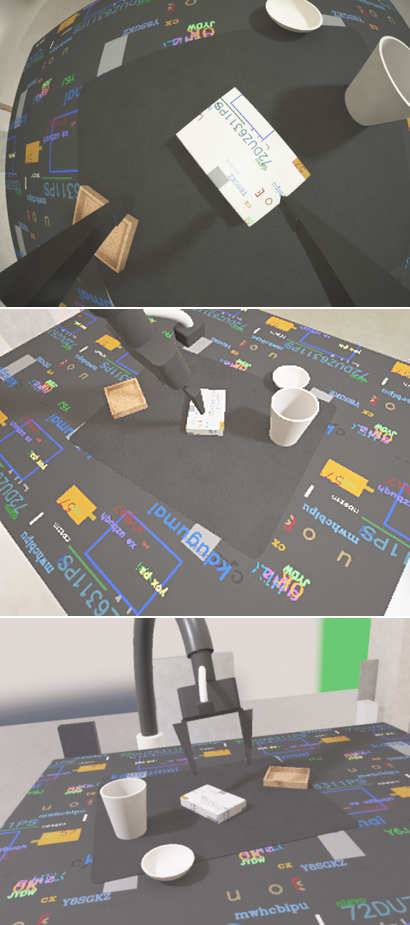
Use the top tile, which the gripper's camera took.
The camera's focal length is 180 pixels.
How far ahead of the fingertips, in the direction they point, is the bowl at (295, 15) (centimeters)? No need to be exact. Approximately 13 cm.
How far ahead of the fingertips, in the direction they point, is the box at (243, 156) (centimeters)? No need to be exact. Approximately 5 cm.
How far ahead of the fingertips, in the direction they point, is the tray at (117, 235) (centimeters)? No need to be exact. Approximately 5 cm.
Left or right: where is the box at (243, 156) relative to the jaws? Right.
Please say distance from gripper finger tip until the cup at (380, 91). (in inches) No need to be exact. Approximately 7 in.
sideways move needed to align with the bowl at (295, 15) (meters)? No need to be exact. 0.12 m right.
